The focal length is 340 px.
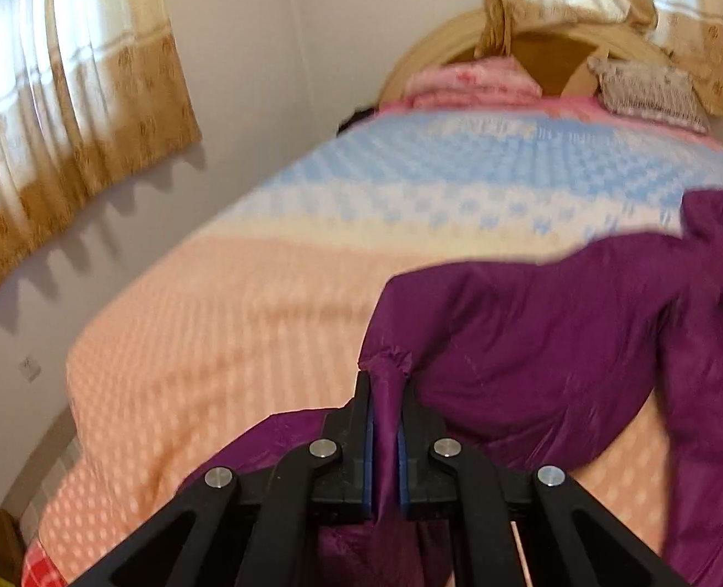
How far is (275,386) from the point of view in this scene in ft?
0.92

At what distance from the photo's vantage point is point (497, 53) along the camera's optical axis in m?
1.27

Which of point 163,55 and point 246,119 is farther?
point 246,119

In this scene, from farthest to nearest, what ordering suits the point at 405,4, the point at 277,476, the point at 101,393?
the point at 405,4 → the point at 101,393 → the point at 277,476

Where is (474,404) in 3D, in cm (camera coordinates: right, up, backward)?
(5.1, -5.0, -14.1)

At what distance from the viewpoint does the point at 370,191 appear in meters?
0.58

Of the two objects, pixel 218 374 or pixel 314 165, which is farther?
pixel 314 165

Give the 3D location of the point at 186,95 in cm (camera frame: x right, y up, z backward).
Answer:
(-77.6, 85.7, -115.2)

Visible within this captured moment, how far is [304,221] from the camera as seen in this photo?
533 mm

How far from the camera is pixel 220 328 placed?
34.9 cm

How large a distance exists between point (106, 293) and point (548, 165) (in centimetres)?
153.3

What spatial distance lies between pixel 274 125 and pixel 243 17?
2.278ft

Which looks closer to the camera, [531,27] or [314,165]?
[314,165]

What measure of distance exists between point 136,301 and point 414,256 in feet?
1.37

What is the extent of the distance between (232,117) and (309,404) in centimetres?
167.0

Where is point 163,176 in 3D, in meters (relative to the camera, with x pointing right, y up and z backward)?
(-0.867, 0.506, -1.231)

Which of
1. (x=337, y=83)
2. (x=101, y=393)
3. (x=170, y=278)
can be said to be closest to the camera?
(x=101, y=393)

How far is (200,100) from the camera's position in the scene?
4.168ft

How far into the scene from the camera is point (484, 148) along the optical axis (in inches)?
27.64

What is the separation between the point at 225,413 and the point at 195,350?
0.317 feet

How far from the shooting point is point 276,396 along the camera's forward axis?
27.2cm

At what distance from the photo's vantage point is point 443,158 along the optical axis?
670mm

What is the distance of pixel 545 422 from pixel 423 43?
1.92 meters
